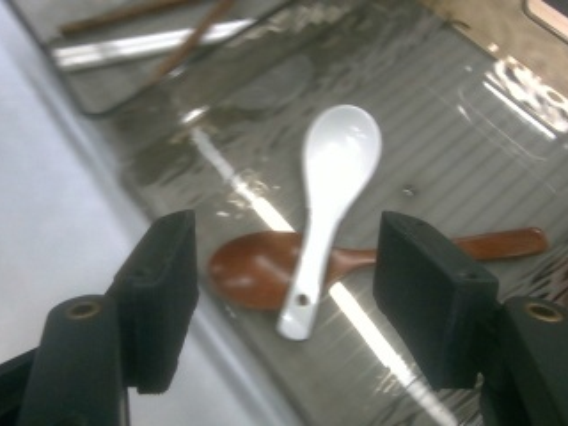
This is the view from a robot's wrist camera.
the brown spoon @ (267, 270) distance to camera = 19.6 centimeters
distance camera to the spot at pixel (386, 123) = 25.5 centimeters
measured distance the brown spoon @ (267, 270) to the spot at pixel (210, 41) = 17.6 centimeters
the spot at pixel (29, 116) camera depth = 25.0 centimeters
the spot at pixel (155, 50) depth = 26.4 centimeters
